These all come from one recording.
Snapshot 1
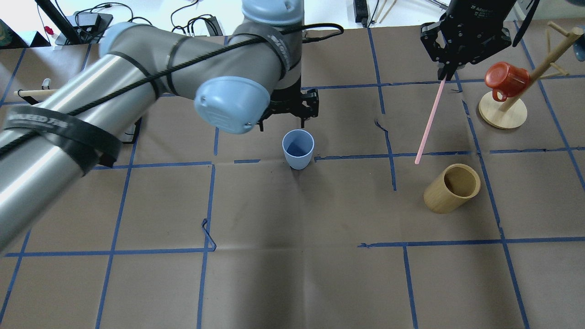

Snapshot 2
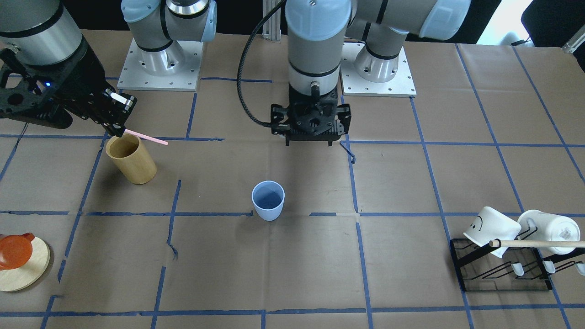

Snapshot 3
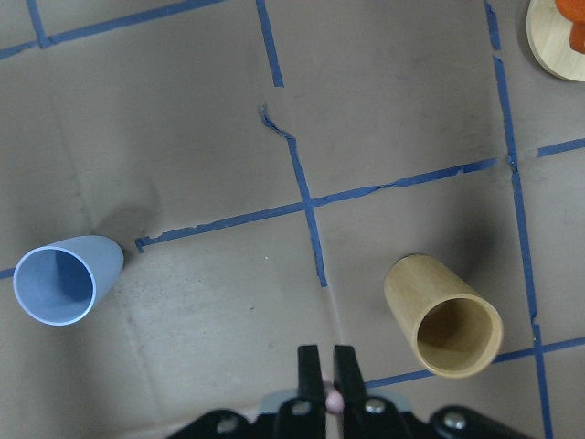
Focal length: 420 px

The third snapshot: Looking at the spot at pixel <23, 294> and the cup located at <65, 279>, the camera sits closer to the spot at pixel <23, 294>.
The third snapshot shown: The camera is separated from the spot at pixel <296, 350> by 21 inches.
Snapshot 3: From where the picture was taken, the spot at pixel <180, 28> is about 18 inches away.
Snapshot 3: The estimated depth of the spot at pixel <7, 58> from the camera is 18 inches.
